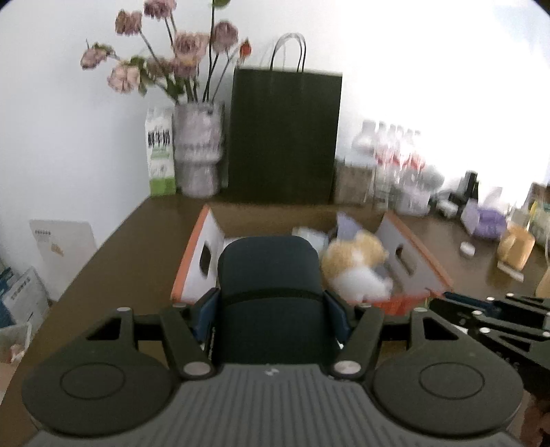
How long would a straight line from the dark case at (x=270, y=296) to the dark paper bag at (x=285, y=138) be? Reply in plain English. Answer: Roughly 50.4 cm.
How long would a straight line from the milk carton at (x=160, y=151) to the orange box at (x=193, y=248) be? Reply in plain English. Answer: Roughly 40.4 cm.
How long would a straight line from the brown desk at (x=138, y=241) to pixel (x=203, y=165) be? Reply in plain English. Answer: Roughly 25.8 cm.
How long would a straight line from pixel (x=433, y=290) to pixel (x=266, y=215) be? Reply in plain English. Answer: Roughly 29.1 cm.
